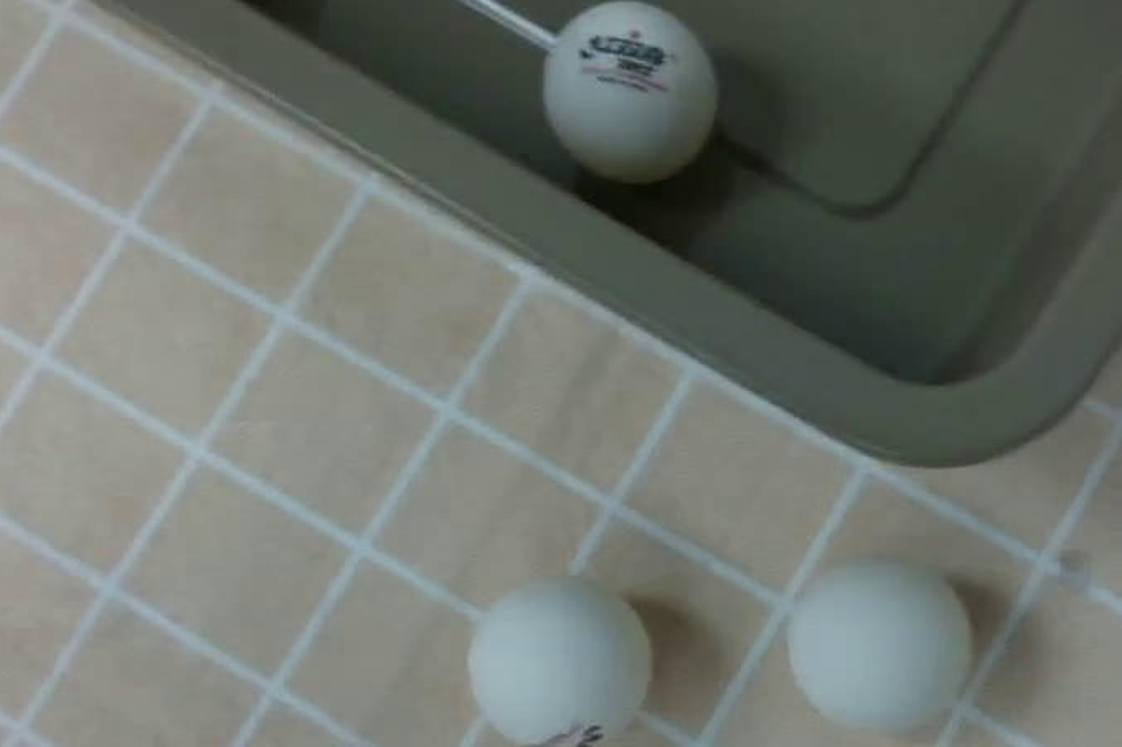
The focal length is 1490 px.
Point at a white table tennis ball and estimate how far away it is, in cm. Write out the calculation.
Position in the image: (627, 68)
Endpoints: (543, 92), (716, 92)
Size in pixels = 716 - 543 = 173 px
Actual size ≈ 4.0 cm
Depth = focal length · actual size / size in pixels = 1490 · 4.0 / 173 = 34.5 cm
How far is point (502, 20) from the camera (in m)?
0.380
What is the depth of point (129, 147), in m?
0.383
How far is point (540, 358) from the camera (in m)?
0.366
